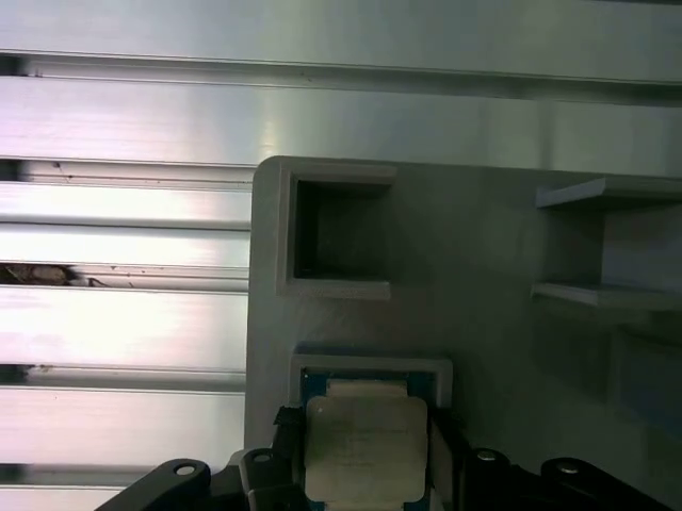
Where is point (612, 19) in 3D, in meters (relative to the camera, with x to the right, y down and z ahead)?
(0.106, -0.094, 0.163)

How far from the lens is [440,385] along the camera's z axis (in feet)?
0.53

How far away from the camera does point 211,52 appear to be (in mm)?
159

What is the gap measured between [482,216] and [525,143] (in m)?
0.03

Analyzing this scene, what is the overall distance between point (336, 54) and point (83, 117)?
10.0cm

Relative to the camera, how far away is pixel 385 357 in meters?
0.17

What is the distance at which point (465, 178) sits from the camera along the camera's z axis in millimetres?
160

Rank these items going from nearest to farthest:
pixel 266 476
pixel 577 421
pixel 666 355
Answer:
1. pixel 266 476
2. pixel 666 355
3. pixel 577 421

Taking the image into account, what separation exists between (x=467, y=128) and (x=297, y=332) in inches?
4.08

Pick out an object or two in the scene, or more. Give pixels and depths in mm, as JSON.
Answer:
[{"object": "shallow square pocket", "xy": [426, 366], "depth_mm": 162}]

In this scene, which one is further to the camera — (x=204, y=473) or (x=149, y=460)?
(x=149, y=460)

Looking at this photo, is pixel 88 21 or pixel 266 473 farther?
pixel 88 21

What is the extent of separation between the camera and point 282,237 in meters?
0.14

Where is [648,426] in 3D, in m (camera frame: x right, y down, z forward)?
(0.119, 0.064, 0.161)

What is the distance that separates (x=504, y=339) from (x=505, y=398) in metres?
0.03

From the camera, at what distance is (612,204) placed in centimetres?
15.2

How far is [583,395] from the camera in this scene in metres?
0.17

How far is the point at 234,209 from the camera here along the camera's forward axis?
163mm
